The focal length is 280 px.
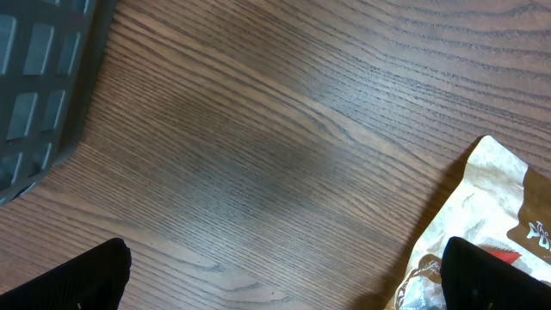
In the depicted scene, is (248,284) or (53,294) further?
(248,284)

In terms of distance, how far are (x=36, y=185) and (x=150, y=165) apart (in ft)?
0.338

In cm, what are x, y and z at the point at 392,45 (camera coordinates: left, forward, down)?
(-8.0, 19.2, -7.7)

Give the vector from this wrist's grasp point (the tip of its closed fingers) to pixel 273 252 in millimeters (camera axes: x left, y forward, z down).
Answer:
(2, 142, 49)

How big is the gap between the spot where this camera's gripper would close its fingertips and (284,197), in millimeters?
129

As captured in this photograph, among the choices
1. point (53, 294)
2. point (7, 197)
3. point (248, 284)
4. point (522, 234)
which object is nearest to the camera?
point (53, 294)

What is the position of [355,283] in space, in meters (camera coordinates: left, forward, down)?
(-0.068, 0.241, 0.111)

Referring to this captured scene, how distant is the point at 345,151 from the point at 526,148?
0.133 m

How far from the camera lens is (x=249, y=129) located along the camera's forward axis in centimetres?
21.1

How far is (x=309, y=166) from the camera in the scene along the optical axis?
0.710 feet

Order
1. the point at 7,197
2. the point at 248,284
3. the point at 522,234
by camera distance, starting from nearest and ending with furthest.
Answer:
the point at 7,197, the point at 522,234, the point at 248,284

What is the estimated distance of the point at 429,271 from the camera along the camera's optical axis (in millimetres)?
83

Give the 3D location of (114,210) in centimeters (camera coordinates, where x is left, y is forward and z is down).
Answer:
(13.8, 23.5, 4.6)

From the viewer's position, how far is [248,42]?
0.196 m

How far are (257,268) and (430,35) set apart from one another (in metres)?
0.223

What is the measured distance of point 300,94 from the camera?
0.203 meters

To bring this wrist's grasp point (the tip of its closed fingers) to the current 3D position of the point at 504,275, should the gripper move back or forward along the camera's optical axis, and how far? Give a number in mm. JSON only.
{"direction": "back", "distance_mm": 36}

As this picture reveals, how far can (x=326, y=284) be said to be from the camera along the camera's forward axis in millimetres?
242

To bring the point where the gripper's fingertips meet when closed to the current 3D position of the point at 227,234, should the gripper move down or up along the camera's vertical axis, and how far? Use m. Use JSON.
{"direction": "down", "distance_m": 0.033}

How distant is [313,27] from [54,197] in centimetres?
25.1

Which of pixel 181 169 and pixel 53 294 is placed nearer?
pixel 53 294

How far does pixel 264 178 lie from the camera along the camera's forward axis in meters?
0.221

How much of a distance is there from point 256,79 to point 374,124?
0.093 metres

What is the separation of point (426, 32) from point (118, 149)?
9.59 inches

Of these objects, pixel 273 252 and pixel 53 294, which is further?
pixel 273 252

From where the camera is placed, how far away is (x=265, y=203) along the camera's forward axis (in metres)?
0.226

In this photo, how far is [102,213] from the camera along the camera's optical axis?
0.236 meters
